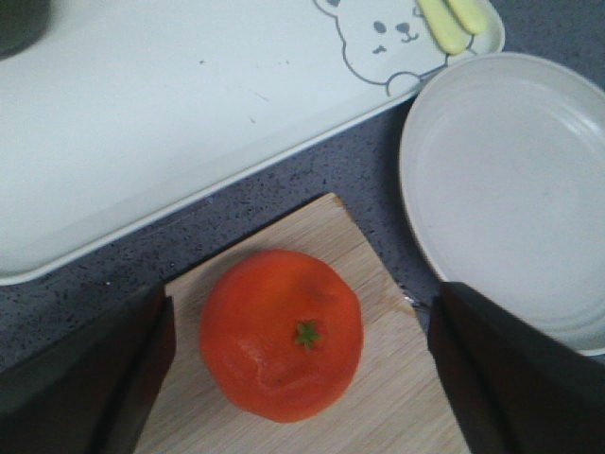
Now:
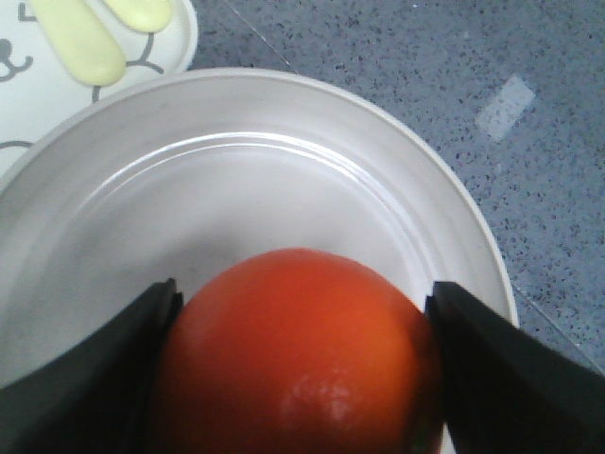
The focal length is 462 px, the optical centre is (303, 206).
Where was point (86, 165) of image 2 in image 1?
[452, 87]
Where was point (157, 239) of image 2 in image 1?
[470, 136]
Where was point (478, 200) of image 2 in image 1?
out of view
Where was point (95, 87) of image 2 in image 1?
[447, 54]
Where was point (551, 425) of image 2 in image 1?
on the gripper
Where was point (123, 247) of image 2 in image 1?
[454, 135]
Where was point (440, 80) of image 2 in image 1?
out of view
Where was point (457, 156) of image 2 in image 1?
out of view
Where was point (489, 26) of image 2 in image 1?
out of view
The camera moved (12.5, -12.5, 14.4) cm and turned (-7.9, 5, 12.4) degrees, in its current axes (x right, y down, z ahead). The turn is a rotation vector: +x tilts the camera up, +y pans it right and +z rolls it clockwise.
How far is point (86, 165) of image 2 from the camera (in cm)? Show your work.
In image 1: (452, 87)
Lens distortion: small
With the camera's turn undone = (452, 87) rotated by (7.9, -5, -12.4) degrees = (379, -6)
Disparity in x = 379 − 86 = 293 px
Pixels from centre = 379 − 303 = 76 px
Depth = (focal length × move right − pixels from centre × move ahead) / disparity = (462 × 12.5 − 76 × 14.4) / 293 = (5775 − 1094.4) / 293 = 4680.6 / 293 = 16.0 cm
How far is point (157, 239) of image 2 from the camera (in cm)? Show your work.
In image 1: (470, 136)
Lens distortion: small
With the camera's turn undone = (470, 136) rotated by (7.9, -5, -12.4) degrees = (405, 41)
Disparity in x = 405 − 157 = 248 px
Pixels from centre = 405 − 303 = 102 px
Depth = (focal length × move right − pixels from centre × move ahead) / disparity = (462 × 12.5 − 102 × 14.4) / 248 = (5775 − 1468.8) / 248 = 4306.2 / 248 = 17.4 cm
